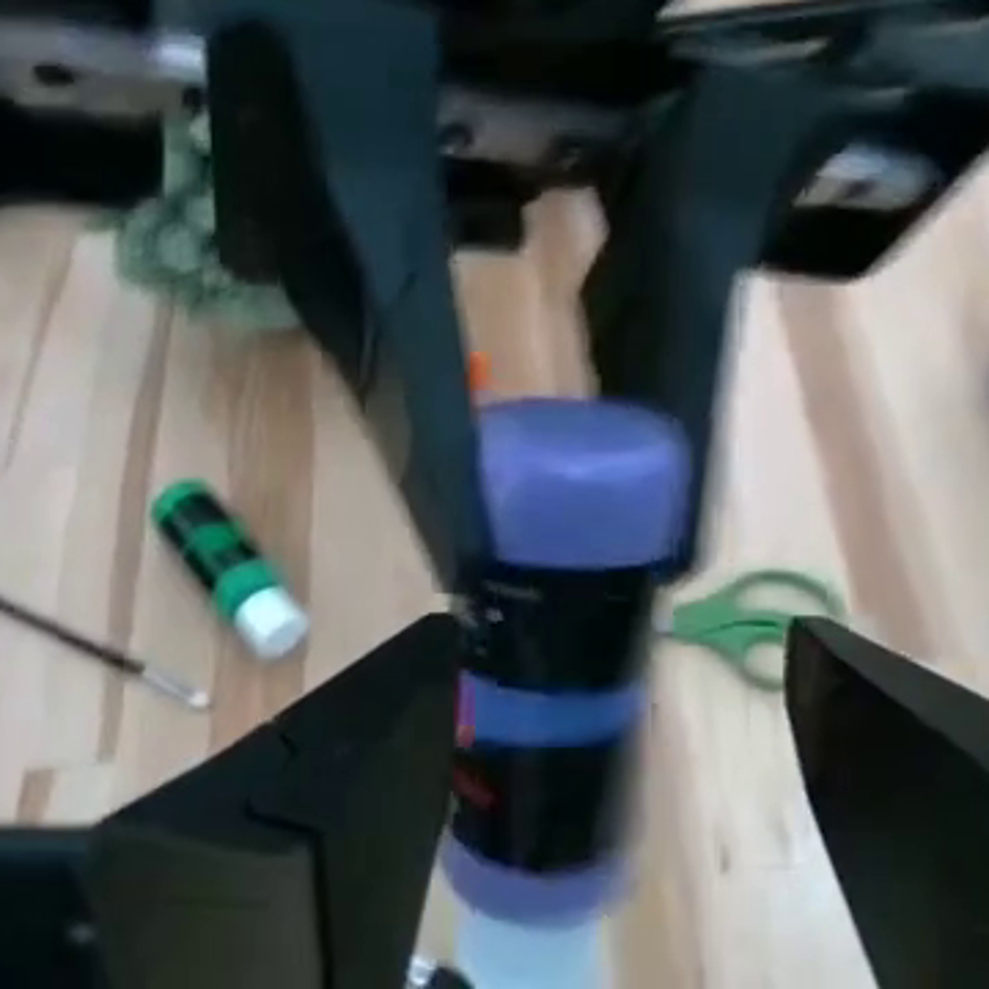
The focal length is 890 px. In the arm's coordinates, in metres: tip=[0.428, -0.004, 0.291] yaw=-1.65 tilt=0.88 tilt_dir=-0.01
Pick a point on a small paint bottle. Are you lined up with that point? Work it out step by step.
Small paint bottle: at (256, 605)
Going straight down, the gripper lands at: (626, 688)
Gap right in the picture: about -0.162 m
Gap up in the picture: about 0.121 m
Picture right, in the arm's axes = (cos(yaw), sin(yaw)) = (cos(-1.65), sin(-1.65)) = (-0.079, -0.997)
Picture up, in the arm's axes = (-sin(yaw), cos(yaw)) = (0.997, -0.079)
Move = gap right * picture right + gap up * picture up = -0.162 * (-0.079, -0.997) + 0.121 * (0.997, -0.079) = (0.133, 0.152) m
Target = tip + move = (0.428, -0.004) + (0.133, 0.152) = (0.561, 0.148) m
Length of the move = sqrt(0.133^2 + 0.152^2) = 0.202 m
Lined up (within 0.02 m)? 0.202 >= 0.02, so no
